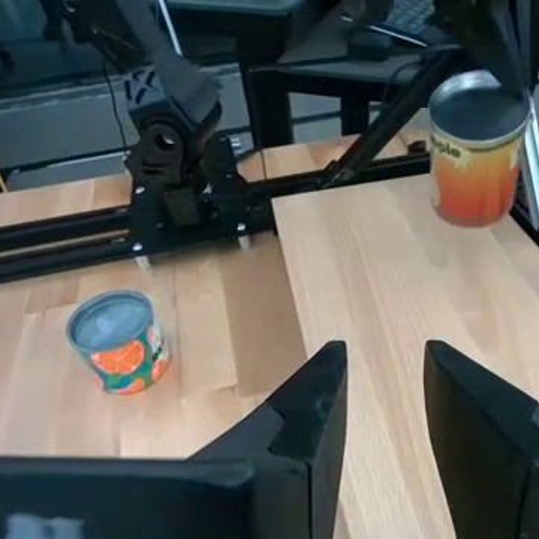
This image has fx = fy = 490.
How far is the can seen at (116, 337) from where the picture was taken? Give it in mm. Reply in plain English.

The camera is 367 mm from the can seen at (116, 337).

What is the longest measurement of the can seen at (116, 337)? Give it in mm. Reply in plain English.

I make the can seen at (116, 337) about 83 mm.

